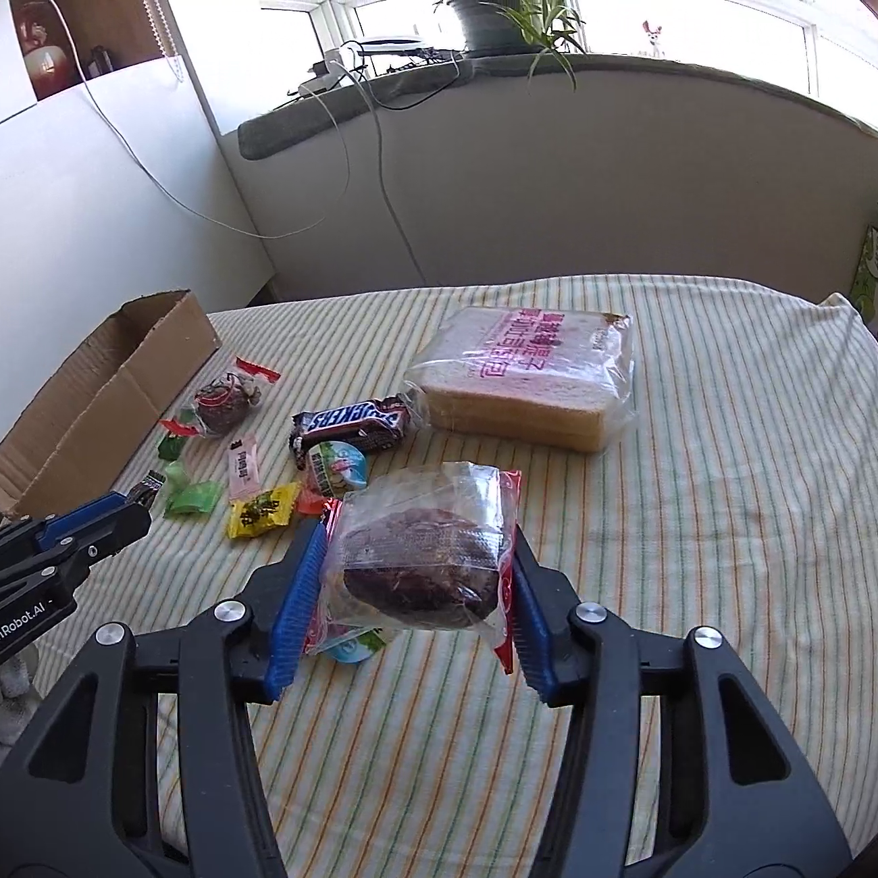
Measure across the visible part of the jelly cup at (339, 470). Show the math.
True size ~ 3.3 cm
Endpoints: (306, 470), (368, 470)
Size in the image = 368 - 306 = 62 px
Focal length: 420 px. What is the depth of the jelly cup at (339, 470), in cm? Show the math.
Distance from the camera = focal length * true size / size in the image = 420 * 3.3 / 62 = 22.4 cm
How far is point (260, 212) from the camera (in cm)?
67.0
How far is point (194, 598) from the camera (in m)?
0.190
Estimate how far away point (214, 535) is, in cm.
21.9
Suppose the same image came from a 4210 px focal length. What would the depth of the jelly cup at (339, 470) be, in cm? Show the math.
Distance from the camera = focal length * true size / size in the image = 4210 * 3.3 / 62 = 224.1 cm
